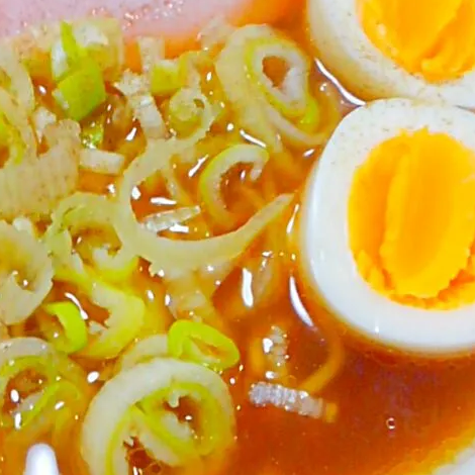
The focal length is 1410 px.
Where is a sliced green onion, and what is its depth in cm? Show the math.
Pixel: (202, 345)
Edges: (168, 333), (239, 359)
Size in pixels = sqrt((239 - 168)^2 + (359 - 333)^2) = 76 px
True size ≈ 1.3 cm
Distance from the camera = focal length * true size / size in pixels = 1410 * 1.3 / 76 = 24.1 cm
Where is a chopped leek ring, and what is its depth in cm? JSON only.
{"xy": [157, 437], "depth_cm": 24.3}
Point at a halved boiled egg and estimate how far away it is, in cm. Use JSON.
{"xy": [425, 226], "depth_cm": 25.5}
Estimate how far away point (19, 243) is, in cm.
25.0
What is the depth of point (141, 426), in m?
0.242
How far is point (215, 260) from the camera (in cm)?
26.2
